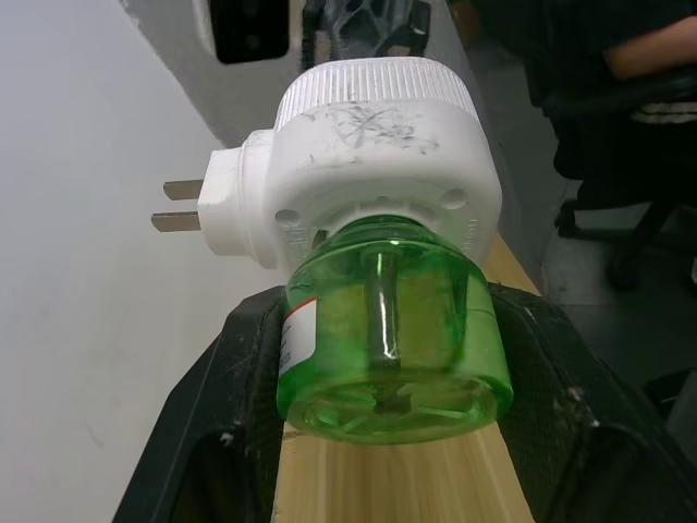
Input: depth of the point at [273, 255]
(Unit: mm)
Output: The depth is 99mm.
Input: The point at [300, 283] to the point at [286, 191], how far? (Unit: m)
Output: It's about 0.019m.
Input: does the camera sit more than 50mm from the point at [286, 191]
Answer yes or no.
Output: yes
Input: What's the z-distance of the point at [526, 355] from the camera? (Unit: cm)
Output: Close to 7.0cm.
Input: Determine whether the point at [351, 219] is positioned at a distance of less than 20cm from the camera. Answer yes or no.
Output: yes
